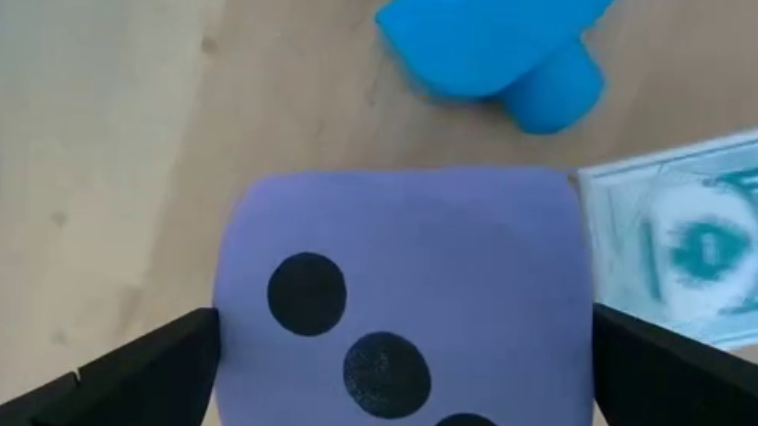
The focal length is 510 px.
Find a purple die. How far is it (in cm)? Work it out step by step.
Pixel: (404, 323)
Edge pixels: (222, 339), (590, 339)
Apparent size = 590 - 222 = 368 px
True size ≈ 7.3 cm
Depth = focal length × true size / apparent size = 510 × 7.3 / 368 = 10.1 cm
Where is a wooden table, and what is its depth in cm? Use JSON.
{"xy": [125, 150], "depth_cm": 18.1}
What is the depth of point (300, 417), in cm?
10.4
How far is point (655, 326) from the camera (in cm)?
9.1
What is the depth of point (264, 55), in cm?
17.1
